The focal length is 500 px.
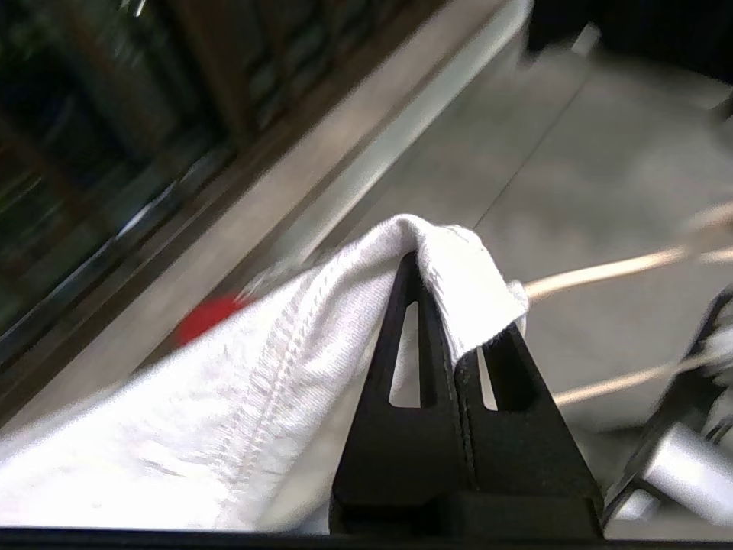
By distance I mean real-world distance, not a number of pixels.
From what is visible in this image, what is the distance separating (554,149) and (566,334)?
505 millimetres

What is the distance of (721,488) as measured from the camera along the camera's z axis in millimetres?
487

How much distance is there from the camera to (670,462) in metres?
0.51

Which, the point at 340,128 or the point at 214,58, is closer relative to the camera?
the point at 214,58

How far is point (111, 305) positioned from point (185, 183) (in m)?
0.23

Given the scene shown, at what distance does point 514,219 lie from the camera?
118.4 centimetres

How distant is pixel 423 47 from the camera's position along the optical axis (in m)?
1.10

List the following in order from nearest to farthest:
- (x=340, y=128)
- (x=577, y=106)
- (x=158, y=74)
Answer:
(x=158, y=74), (x=340, y=128), (x=577, y=106)

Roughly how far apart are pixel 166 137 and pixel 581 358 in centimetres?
89.5

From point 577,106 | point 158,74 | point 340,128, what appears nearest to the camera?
point 158,74

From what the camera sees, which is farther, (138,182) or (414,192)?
(414,192)

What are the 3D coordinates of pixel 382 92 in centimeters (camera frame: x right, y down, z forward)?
(3.7, -38.0, 104.3)

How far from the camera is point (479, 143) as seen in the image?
129.2 cm

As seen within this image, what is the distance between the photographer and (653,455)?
0.51 metres

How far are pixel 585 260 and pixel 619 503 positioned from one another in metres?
0.72

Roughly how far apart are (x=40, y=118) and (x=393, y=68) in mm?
678

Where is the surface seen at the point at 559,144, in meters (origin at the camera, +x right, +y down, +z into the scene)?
(0.505, -0.340, 1.271)

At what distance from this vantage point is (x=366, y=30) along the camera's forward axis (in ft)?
3.33

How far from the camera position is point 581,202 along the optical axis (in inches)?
46.84

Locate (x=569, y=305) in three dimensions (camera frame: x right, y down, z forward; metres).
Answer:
(0.454, 0.069, 1.083)

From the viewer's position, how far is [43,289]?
77.7 cm

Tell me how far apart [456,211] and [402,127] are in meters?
0.24
